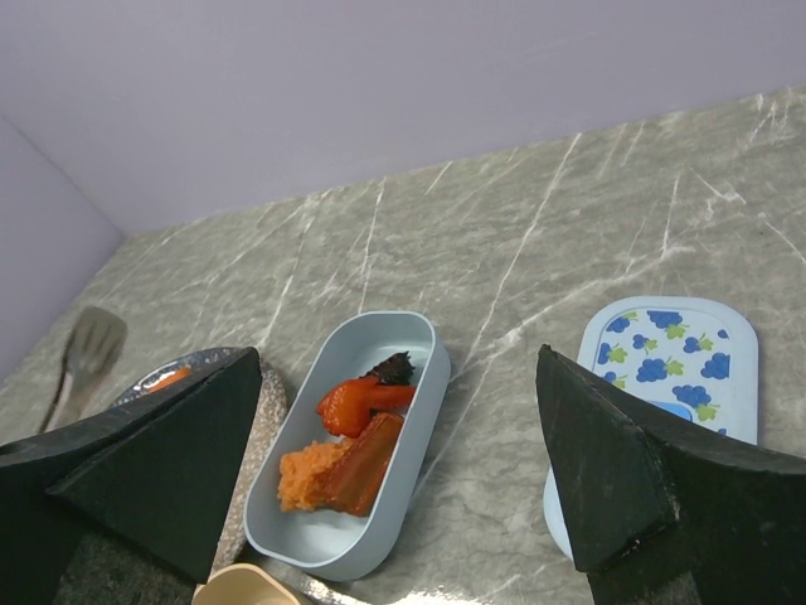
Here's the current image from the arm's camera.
(1) how far from the speckled plate at pixel (272, 406) are the gripper tips right now
Give it in cm. Reply in plain English.
Solution: From the fingertips, the distance to the speckled plate at pixel (272, 406) comes to 30.2 cm.
(2) left or right of the gripper, the food at pixel (340, 475)? Reply in plain English.
Solution: Measured against the claw, the food at pixel (340, 475) lies left.
(3) Robot, how far forward along the tool axis is the food at pixel (340, 475) from your fingertips? Give it in cm. Reply in plain English.
Solution: Along the gripper's pointing direction, the food at pixel (340, 475) lies ahead of the fingertips by 3.6 cm.
